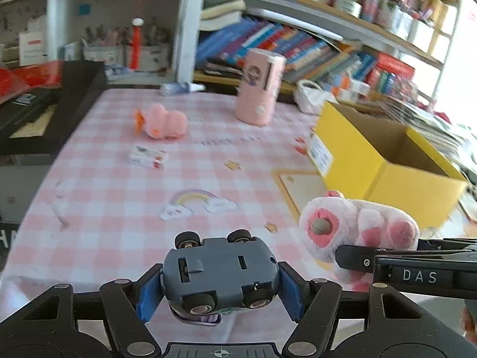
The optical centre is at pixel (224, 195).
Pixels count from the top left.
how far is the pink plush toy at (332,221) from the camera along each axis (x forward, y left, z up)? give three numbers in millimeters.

(203, -85, -14)

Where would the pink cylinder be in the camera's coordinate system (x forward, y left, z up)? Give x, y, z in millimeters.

(508, -81, 277)

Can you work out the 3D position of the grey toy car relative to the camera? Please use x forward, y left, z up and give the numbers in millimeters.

(117, 6, -33)

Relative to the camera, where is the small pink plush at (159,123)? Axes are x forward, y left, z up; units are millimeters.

(451, 110, 137)

